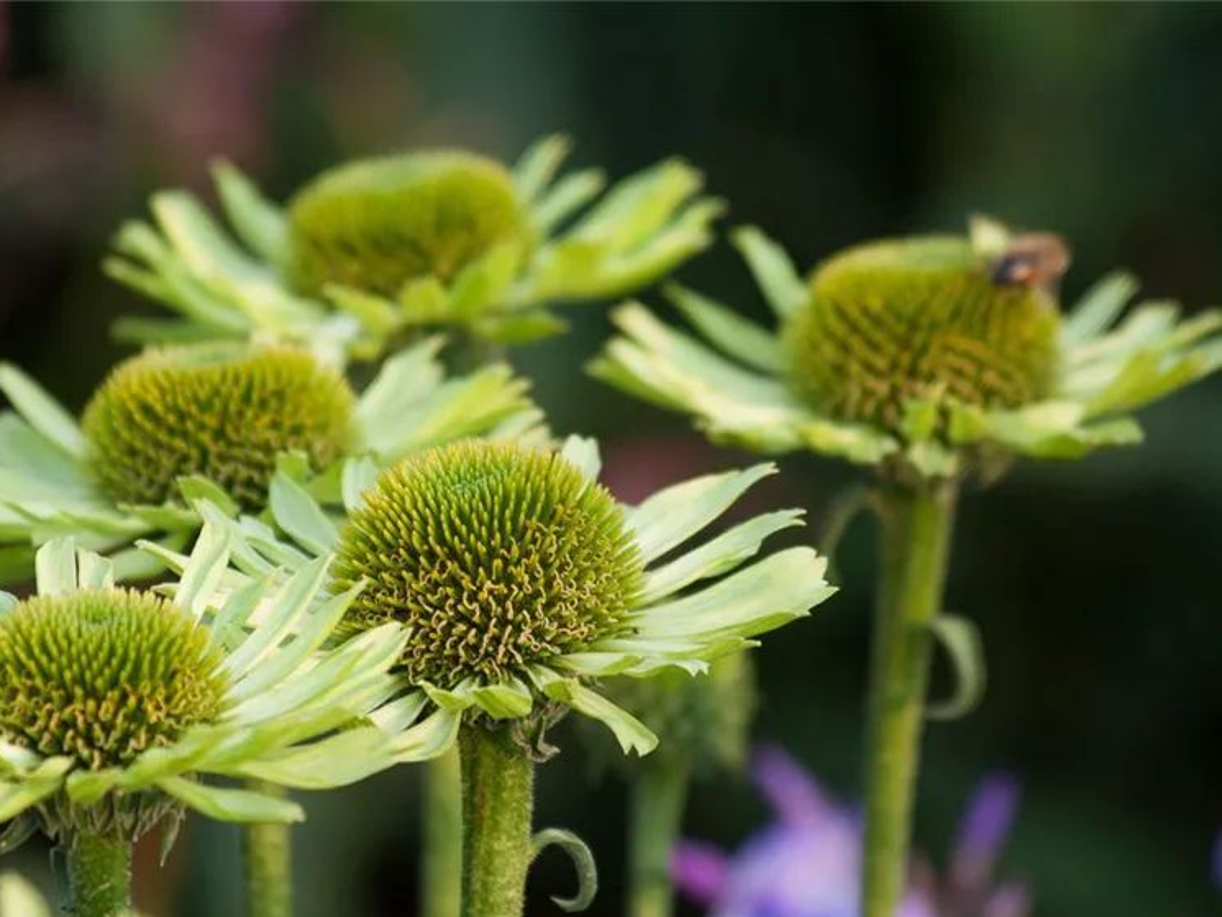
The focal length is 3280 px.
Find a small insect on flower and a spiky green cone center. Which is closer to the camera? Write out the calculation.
Small insect on flower: pixel (1030, 261), depth ≈ 50.3 cm
Spiky green cone center: pixel (489, 560), depth ≈ 40.6 cm
Compare the depths: 40.6 < 50.3
Closer: spiky green cone center
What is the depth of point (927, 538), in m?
0.483
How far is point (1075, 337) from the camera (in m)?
0.531
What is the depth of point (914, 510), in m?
0.483
